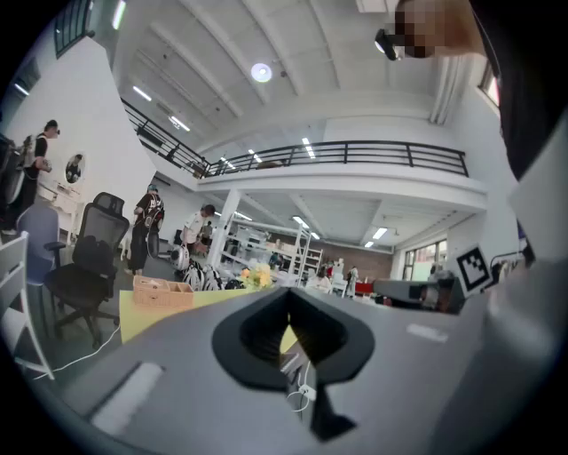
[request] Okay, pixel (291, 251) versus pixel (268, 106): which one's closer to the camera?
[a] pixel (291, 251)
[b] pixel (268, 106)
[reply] a
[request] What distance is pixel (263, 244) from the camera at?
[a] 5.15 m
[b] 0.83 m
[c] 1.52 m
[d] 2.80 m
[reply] d
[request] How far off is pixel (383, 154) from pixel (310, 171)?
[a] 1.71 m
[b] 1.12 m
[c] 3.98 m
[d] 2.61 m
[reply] a
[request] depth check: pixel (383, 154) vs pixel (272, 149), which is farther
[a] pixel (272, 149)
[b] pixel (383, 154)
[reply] a
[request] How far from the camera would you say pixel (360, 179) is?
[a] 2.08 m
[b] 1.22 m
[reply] a
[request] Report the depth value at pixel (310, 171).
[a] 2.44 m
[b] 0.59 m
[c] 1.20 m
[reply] a
